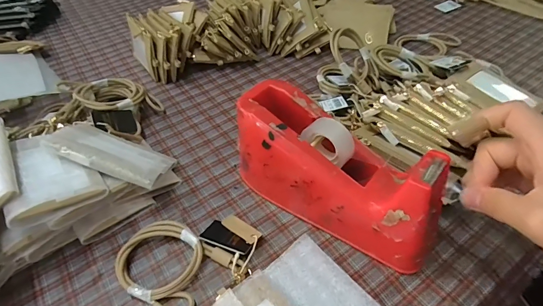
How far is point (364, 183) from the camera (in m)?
0.28
